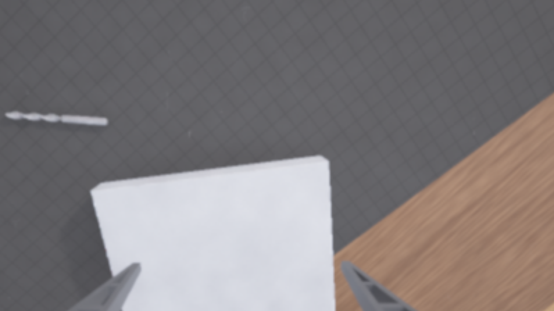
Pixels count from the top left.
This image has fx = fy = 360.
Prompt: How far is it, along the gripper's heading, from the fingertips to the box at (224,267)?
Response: 7.0 centimetres

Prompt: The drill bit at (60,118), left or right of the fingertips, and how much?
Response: 11.4 centimetres left

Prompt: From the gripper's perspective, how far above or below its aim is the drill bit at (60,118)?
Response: 6.3 centimetres up

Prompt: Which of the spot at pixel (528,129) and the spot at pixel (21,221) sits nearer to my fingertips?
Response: the spot at pixel (21,221)

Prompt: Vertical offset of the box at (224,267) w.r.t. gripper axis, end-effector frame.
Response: 3.5 centimetres down

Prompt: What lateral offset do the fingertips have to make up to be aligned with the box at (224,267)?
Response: 1.2 centimetres left

